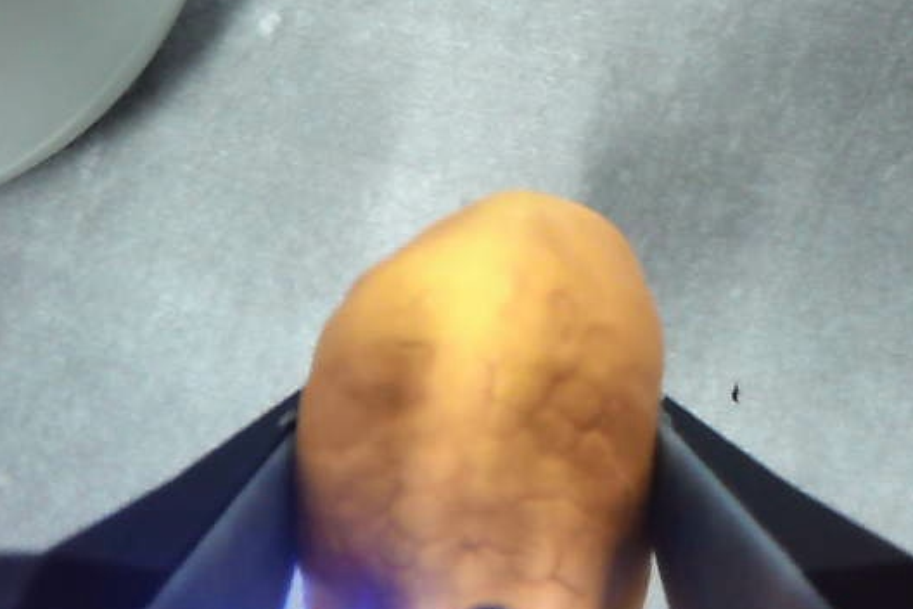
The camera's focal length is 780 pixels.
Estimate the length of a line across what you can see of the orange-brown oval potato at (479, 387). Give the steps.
Actual span ≈ 5.4 cm
Opposite edges: (479, 201), (479, 608)
Span in the image = 608 − 201 = 407 px
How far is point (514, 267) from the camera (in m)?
0.100
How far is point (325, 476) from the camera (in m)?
0.099
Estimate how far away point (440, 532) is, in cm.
8.7
